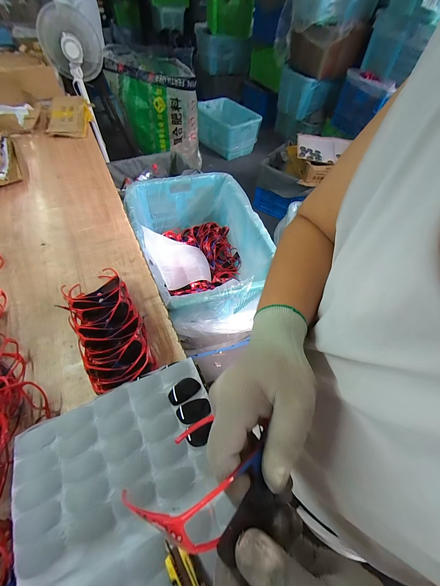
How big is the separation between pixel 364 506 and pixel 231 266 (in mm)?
1043

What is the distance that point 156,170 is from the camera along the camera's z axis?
201.3cm

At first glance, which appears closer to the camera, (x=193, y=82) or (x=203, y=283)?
(x=203, y=283)

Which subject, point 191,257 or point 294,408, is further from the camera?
point 191,257

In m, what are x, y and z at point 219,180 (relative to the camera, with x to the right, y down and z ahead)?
(-0.004, -0.537, 1.153)

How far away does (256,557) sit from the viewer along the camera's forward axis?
0.142 metres

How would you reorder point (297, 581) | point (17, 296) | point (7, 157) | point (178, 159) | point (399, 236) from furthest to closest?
point (178, 159) → point (7, 157) → point (17, 296) → point (399, 236) → point (297, 581)

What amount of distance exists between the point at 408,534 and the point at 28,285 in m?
0.841

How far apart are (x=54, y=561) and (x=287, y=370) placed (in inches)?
15.17

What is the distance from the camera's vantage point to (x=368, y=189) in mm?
223

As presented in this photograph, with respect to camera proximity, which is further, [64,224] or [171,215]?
[171,215]

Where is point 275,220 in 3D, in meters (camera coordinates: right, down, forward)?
(0.485, -0.629, 2.102)

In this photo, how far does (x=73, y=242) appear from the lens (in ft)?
2.509

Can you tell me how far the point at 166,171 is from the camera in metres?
2.051

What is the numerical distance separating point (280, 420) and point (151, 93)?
220.2 centimetres

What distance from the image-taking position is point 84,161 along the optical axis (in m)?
1.033

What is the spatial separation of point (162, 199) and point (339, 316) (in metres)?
1.099

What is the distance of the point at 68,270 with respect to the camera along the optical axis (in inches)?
27.69

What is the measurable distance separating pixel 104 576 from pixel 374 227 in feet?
1.650

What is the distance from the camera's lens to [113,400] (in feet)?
1.327

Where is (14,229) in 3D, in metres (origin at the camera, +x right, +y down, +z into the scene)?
(-0.666, -0.205, 0.783)

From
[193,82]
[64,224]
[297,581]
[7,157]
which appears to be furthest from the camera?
[193,82]

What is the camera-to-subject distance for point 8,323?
59.8 cm
